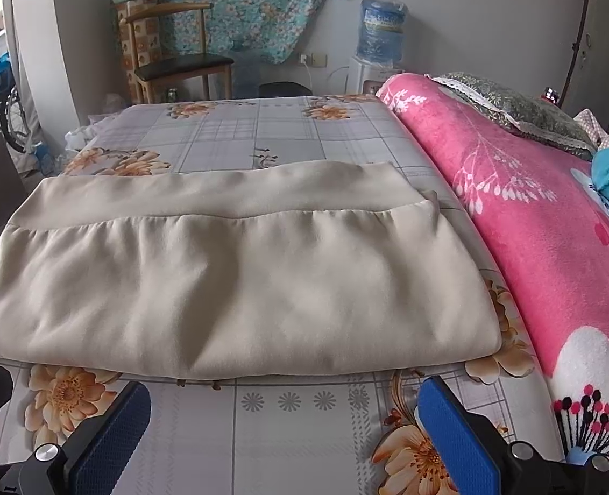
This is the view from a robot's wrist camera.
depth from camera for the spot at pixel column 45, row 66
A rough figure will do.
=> About 44 in
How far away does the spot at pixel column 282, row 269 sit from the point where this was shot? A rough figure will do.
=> About 10 in
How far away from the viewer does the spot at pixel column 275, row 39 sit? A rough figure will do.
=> About 66 in
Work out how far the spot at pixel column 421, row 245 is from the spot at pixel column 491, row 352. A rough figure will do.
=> About 4 in
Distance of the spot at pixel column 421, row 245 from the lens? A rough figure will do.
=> About 11 in
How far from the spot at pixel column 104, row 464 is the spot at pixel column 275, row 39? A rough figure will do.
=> About 82 in
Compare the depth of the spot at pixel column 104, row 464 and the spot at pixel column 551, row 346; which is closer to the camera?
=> The spot at pixel column 104, row 464
